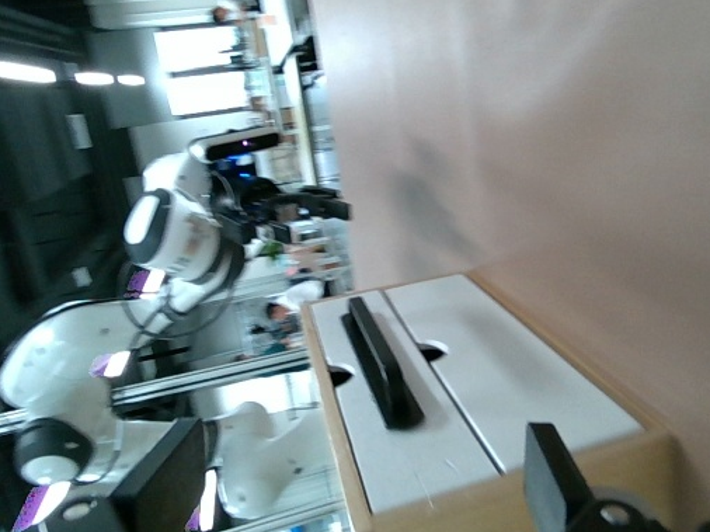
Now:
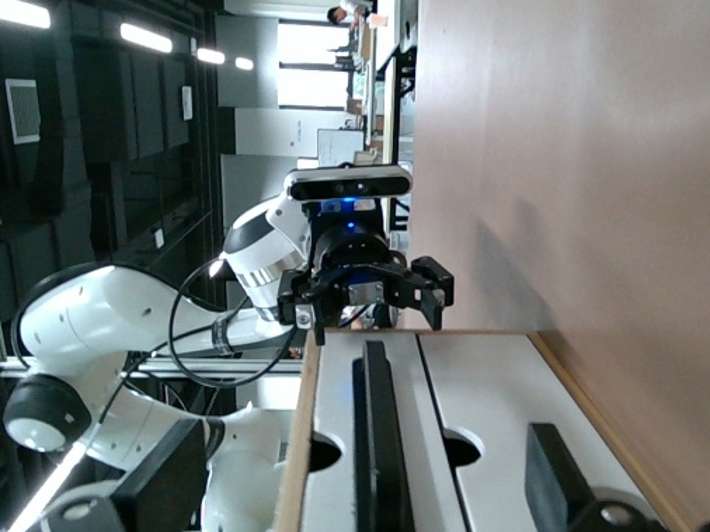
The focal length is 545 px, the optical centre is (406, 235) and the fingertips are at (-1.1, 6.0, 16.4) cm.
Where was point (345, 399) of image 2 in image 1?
[343, 341]
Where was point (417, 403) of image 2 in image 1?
[394, 332]
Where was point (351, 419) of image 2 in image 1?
[352, 351]
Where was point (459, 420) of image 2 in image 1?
[427, 336]
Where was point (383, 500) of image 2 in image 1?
[393, 381]
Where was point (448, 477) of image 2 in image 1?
[427, 368]
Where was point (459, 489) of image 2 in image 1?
[436, 372]
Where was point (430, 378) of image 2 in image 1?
[399, 315]
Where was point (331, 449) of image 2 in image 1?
[344, 374]
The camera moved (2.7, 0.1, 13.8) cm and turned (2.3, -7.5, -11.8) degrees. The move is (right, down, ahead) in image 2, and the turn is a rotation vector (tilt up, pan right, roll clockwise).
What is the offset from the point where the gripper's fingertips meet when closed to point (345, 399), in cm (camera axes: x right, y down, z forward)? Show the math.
Match in image 1: (343, 341)
Lens distortion: small
Without the rotation = (343, 341) rotated by (-2.3, 7.5, 11.8) degrees = (391, 355)
Disparity in x = 391 − 345 = 46 px
Pixels from centre = 391 − 406 = -15 px
Depth = (focal length × move right − pixels from centre × move ahead) ÷ disparity = (545 × 2.7 − (-15) × 13.8) ÷ 46 = (1471.5 − (-207)) ÷ 46 = 1678.5 ÷ 46 = 36.5 cm
Right of the camera = (x − centre x) × depth ÷ focal length = (345 − 406) × 36.5 ÷ 545 = -4.1 cm
Down from the camera = (y − centre y) × depth ÷ focal length = (399 − 235) × 36.5 ÷ 545 = 11.0 cm
From the fingertips = (right, down, depth) − fingertips = (-4.1, 11.0, 36.5) − (-1.1, 6.0, 16.4) = (-3.0, 5.0, 20.1) cm
Between the fingers? no
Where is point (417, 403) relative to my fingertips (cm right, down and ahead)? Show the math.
Match in image 1: (394, 332)
Lens distortion: small
Without the rotation = (394, 332) rotated by (-2.3, 7.5, 11.8) degrees = (443, 358)
Disparity in y = 358 − 403 = -45 px
Pixels from centre = 358 − 235 = 123 px
Depth = (focal length × move down − pixels from centre × move ahead) ÷ disparity = (545 × 0.1 − 123 × 13.8) ÷ (-45) = (54.5 − 1697.4) ÷ (-45) = -1642.9 ÷ (-45) = 36.5 cm
Right of the camera = (x − centre x) × depth ÷ focal length = (417 − 406) × 36.5 ÷ 545 = 0.7 cm
Down from the camera = (y − centre y) × depth ÷ focal length = (403 − 235) × 36.5 ÷ 545 = 11.3 cm
From the fingertips = (right, down, depth) − fingertips = (0.7, 11.3, 36.5) − (-1.1, 6.0, 16.4) = (1.8, 5.3, 20.1) cm
Between the fingers? no
